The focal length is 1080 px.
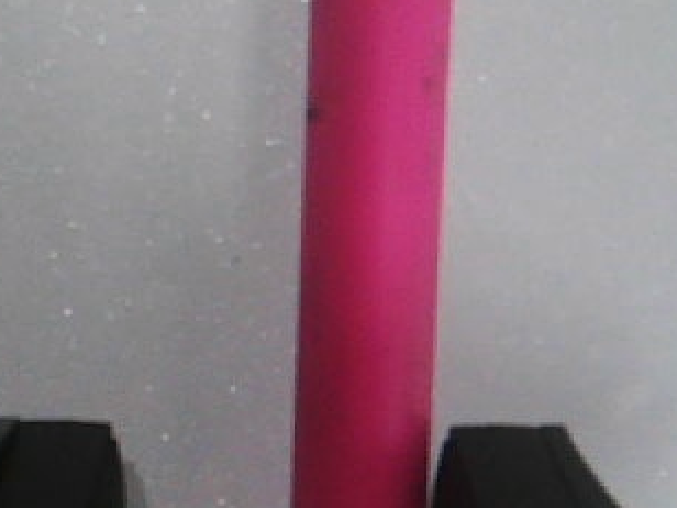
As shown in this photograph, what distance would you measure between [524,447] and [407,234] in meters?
0.025

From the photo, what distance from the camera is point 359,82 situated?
0.109 metres

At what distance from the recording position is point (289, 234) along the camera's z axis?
0.126m

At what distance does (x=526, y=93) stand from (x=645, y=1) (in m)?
0.017

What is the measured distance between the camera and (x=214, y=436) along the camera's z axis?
127 millimetres

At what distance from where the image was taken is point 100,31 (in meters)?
0.124

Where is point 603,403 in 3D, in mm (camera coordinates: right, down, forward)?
(31, 18, 129)

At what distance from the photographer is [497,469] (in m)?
0.106

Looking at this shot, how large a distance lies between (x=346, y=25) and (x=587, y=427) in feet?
0.184

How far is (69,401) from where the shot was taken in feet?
0.414

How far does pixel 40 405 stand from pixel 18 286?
1.4 centimetres

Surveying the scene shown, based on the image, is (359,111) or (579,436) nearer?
(359,111)

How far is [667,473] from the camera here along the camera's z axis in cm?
13.0

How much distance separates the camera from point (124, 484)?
11.5 cm

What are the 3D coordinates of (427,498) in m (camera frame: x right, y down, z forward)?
(0.010, 0.027, 0.119)

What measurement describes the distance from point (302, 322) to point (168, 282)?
1.9 centimetres

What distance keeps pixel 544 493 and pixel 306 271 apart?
3.3 cm

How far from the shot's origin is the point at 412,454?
0.115 metres

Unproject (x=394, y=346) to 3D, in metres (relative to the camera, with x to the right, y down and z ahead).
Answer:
(0.006, 0.010, 0.112)
